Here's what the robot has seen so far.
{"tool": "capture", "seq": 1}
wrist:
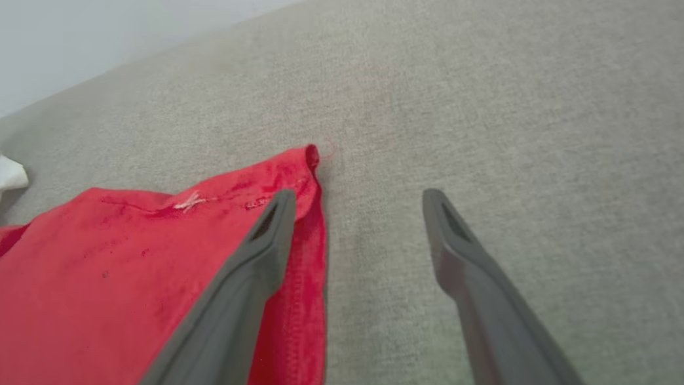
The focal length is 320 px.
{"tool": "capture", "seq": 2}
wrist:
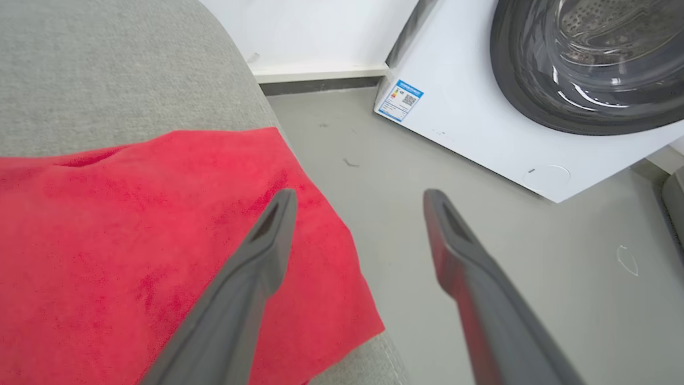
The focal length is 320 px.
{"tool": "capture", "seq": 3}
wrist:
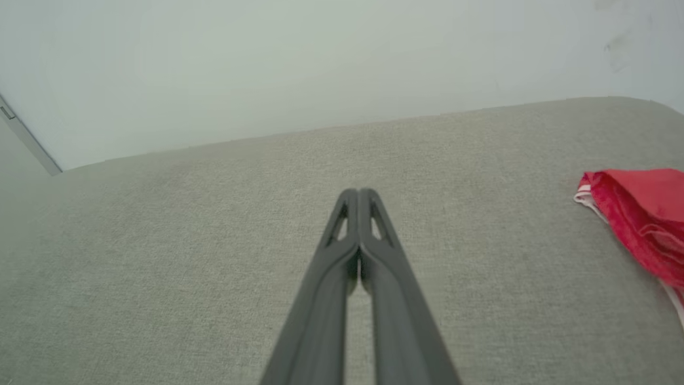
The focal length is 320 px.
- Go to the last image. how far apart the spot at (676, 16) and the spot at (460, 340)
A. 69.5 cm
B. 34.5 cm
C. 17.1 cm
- A
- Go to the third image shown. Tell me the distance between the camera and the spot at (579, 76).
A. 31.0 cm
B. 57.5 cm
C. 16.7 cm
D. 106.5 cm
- B
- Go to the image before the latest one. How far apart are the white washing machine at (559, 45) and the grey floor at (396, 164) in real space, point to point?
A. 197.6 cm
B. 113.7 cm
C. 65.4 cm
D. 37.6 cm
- D
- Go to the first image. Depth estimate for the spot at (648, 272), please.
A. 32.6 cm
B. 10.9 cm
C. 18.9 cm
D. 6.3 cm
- B
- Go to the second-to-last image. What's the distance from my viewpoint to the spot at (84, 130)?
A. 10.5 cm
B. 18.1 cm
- B
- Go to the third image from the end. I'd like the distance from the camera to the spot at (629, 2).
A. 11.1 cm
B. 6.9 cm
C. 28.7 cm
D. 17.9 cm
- D
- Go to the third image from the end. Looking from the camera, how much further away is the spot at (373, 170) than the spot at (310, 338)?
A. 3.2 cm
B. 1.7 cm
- A
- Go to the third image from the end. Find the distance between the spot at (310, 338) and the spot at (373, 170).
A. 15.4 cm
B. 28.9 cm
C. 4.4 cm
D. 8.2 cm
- D
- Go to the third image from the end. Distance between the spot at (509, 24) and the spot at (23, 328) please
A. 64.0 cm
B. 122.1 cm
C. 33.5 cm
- C
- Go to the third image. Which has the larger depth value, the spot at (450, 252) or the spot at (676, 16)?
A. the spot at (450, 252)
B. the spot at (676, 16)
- B
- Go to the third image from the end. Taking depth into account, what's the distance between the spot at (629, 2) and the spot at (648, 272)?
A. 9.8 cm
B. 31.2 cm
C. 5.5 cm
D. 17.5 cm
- D
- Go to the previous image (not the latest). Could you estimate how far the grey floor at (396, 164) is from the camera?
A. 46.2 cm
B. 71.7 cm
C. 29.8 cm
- B
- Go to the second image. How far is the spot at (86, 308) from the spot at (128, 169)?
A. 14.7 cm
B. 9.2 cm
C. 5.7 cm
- C
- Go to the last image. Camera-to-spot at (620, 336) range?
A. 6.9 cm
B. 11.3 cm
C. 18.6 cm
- C
